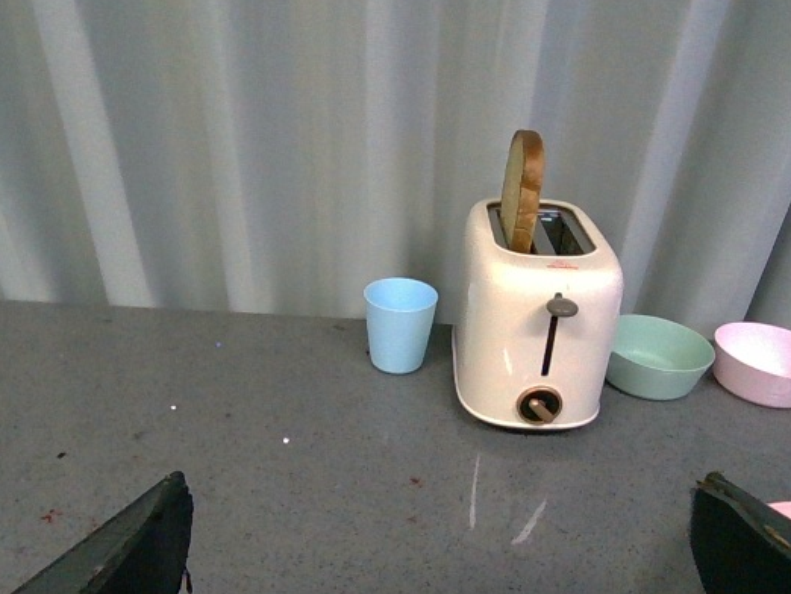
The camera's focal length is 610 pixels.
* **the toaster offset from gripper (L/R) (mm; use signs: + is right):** 117
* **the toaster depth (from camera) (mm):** 508
